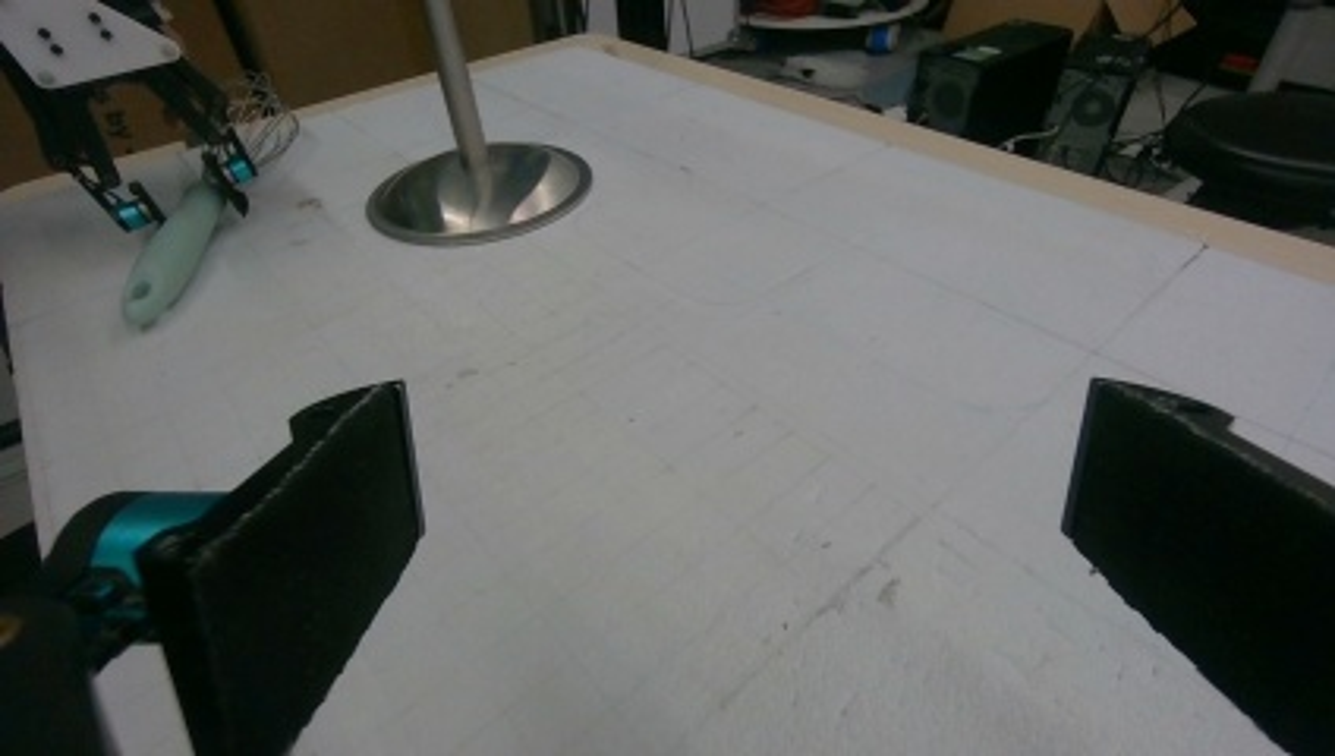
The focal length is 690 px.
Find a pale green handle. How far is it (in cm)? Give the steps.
Location: (165, 269)
Edges: (149, 240), (194, 270)
Size in pixels = √((194 − 149)² + (270 − 240)²) = 54 px
True size ≈ 2.9 cm
Depth = focal length × true size / size in pixels = 690 × 2.9 / 54 = 37.1 cm
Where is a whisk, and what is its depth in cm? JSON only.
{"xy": [266, 127], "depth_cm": 57.0}
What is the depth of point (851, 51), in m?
2.26
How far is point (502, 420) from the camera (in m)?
0.28
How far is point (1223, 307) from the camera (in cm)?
31.6
